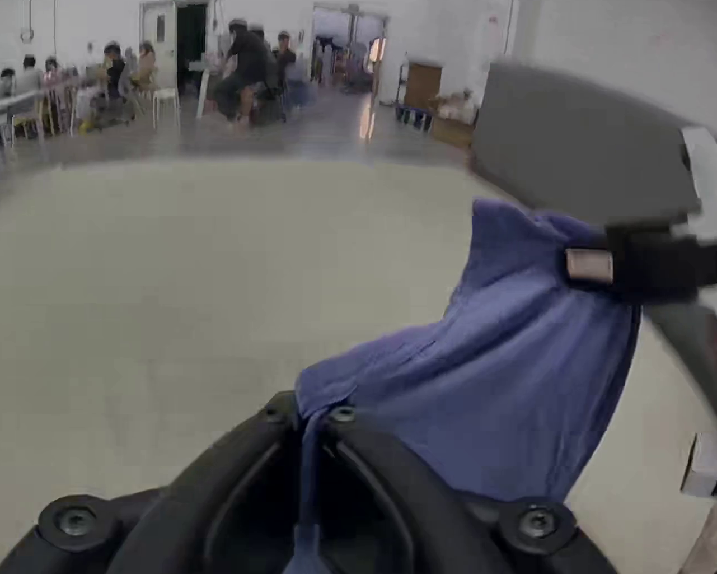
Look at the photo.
Does the point at 49,131 or the point at 354,290 sit farther from the camera?
(A) the point at 49,131
(B) the point at 354,290
=> A
which is deeper the point at 229,194 or the point at 119,41
(A) the point at 119,41
(B) the point at 229,194
=> A
How far is it from the point at 119,41 over to the point at 49,131?
(A) 10.8 m
(B) 1.4 m
(C) 2.8 m
(D) 5.5 m
=> C
How much distance separates the camera from the point at 158,449?
(A) 0.3 m
(B) 0.5 m
=> A
Which is more close to camera, the point at 216,129 or the point at 473,121?
(A) the point at 216,129
(B) the point at 473,121
=> A
Measure the straight-line distance from the point at 158,449 to the point at 229,194.
(A) 1.1 m
(B) 0.4 m
(C) 0.7 m
=> C
